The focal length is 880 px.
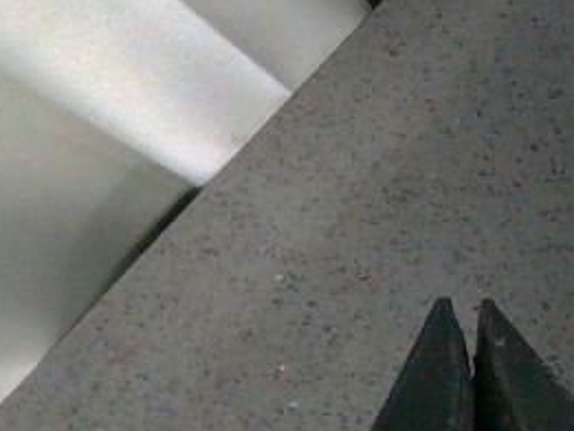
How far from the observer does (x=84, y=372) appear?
0.389 meters

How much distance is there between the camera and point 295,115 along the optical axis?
38.3 cm

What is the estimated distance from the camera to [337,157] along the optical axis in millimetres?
368

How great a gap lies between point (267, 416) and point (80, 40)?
0.517 ft

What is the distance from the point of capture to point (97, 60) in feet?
0.985

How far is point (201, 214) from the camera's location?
38.8 cm

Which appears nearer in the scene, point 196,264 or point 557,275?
point 557,275

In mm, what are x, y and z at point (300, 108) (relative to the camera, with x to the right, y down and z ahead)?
(6, -47, 383)

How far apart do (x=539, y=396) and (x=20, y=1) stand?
0.223 metres

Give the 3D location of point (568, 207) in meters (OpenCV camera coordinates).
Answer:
(0.105, -0.003, 0.320)

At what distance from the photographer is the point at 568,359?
0.304 m

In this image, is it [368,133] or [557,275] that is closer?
[557,275]

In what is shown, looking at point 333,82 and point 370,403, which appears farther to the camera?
point 333,82

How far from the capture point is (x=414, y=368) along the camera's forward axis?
0.086m

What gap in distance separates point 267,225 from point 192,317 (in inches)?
1.93

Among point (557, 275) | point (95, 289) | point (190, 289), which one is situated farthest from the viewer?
point (95, 289)

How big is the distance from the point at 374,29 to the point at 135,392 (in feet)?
0.603

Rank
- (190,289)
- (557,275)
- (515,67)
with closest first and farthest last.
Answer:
(557,275), (515,67), (190,289)

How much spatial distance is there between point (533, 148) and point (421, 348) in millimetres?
261

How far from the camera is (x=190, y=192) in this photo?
1.328 feet

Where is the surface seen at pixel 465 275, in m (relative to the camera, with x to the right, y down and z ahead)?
(0.067, 0.023, 0.329)

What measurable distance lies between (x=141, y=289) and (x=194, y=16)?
0.444 ft

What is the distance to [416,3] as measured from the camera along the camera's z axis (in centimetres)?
37.4
